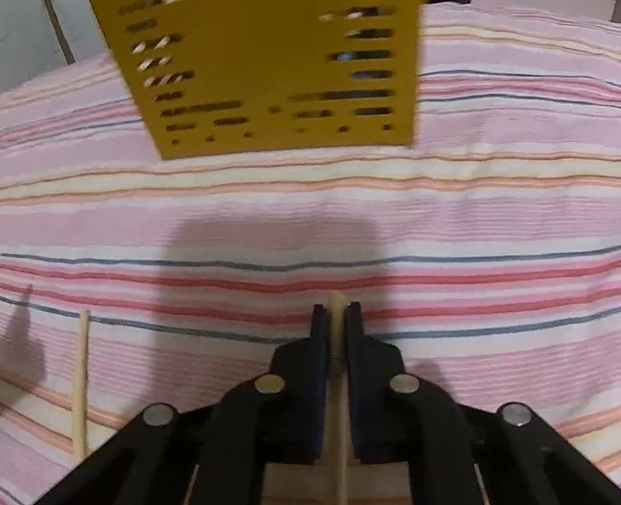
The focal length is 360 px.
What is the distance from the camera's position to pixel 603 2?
62.9 centimetres

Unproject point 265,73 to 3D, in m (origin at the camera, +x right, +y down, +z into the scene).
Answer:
(-0.022, -0.082, 0.152)

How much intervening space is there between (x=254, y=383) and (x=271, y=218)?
0.309 feet

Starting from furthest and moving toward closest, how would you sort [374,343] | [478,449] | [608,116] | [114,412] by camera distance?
[608,116] → [114,412] → [374,343] → [478,449]

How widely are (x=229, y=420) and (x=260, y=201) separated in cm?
11.7

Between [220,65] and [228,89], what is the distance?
0.046ft

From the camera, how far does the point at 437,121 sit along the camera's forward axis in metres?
0.186

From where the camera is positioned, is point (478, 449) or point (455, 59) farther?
point (455, 59)

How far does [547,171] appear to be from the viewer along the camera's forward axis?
0.509ft

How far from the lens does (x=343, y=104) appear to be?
164 millimetres

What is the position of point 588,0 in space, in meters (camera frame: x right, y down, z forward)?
(0.829, -0.738, 0.639)

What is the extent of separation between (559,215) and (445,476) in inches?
5.49

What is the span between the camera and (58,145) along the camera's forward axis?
0.230 m

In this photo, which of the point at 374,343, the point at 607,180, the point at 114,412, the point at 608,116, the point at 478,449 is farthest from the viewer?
the point at 608,116

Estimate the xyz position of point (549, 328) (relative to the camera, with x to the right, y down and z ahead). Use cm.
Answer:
(9.2, 3.2, 11.7)

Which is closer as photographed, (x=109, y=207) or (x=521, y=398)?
(x=521, y=398)

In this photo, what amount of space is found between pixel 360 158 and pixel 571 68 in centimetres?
19.7

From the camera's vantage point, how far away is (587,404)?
98mm

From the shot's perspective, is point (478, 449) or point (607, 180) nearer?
point (478, 449)

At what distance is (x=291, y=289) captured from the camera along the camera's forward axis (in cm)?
14.4

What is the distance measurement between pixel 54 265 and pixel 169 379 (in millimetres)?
107

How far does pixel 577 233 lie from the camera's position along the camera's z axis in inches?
5.27

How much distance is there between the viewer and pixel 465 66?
0.686 ft
